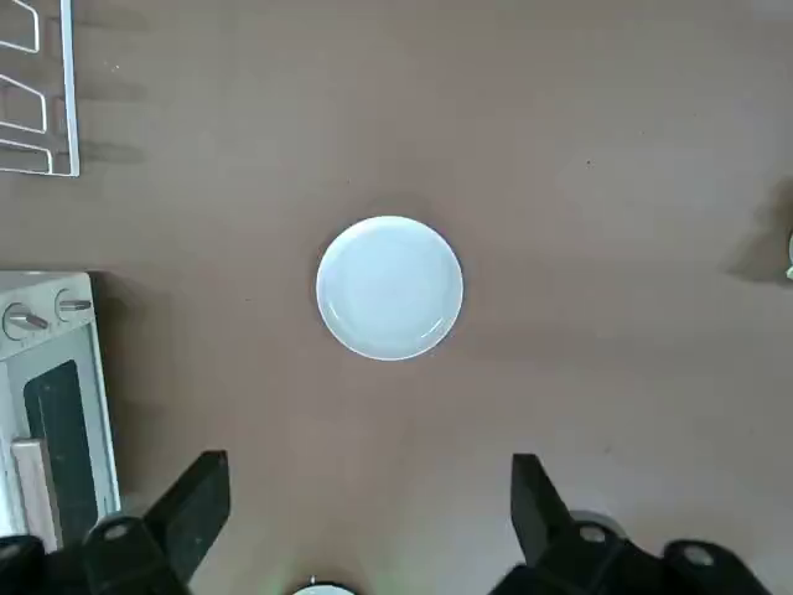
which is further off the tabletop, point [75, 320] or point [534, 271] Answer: Point [75, 320].
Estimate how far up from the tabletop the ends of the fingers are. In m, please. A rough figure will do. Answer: 0.48 m.
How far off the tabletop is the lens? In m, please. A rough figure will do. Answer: 0.62 m.
